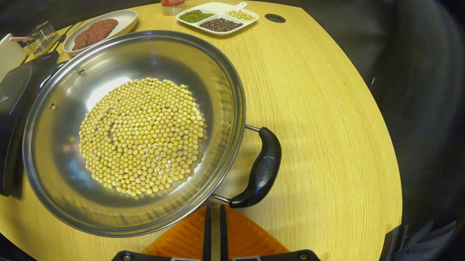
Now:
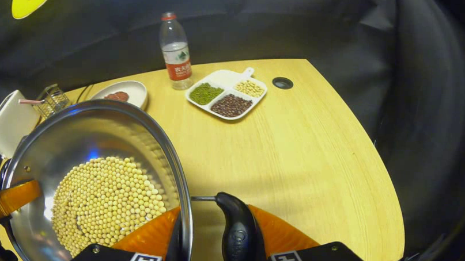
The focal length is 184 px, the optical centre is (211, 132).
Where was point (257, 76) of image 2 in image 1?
[249, 8]
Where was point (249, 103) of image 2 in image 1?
[239, 25]
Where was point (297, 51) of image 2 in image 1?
[293, 0]
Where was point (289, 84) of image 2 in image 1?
[282, 20]
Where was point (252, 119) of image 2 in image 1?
[241, 37]
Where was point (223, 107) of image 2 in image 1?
[213, 25]
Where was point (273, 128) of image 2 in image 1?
[262, 47]
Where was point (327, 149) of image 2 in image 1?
[317, 72]
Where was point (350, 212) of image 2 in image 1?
[343, 136]
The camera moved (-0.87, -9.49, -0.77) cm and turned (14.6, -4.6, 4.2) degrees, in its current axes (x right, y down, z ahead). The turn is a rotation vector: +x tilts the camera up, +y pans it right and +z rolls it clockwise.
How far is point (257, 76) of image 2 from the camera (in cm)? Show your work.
Match in image 1: (249, 8)
Lens distortion: too large to triangulate
Estimated depth ≈ 46.0 cm
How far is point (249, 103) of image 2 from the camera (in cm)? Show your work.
Match in image 1: (239, 25)
Lens distortion: too large to triangulate
Estimated depth ≈ 36.9 cm
